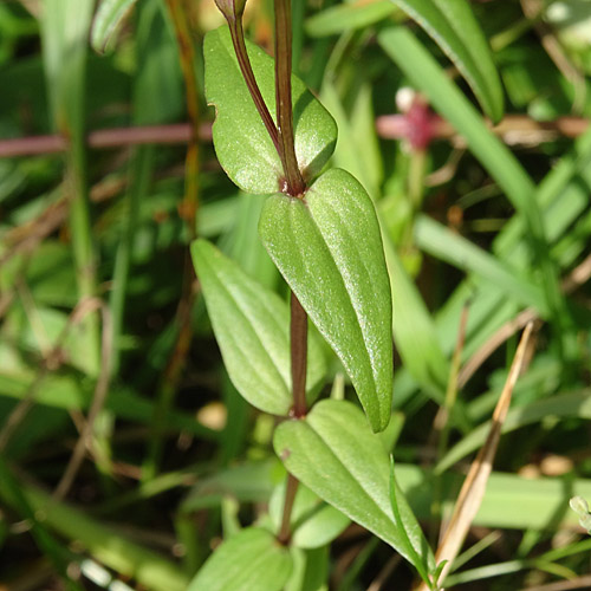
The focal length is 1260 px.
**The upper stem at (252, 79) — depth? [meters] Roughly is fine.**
0.12 m.

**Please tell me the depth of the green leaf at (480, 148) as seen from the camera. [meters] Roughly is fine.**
0.19 m.

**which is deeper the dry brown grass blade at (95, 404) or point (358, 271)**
The dry brown grass blade at (95, 404).

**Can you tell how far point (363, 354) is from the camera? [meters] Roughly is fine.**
0.13 m.

